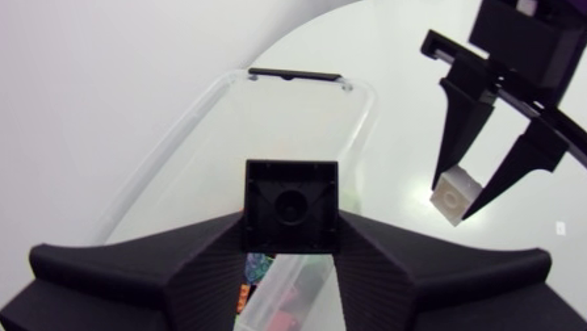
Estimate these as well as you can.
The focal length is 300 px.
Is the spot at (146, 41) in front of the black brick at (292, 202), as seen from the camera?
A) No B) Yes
A
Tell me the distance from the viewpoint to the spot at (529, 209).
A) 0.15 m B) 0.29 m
B
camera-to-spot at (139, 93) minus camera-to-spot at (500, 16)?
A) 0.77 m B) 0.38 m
B
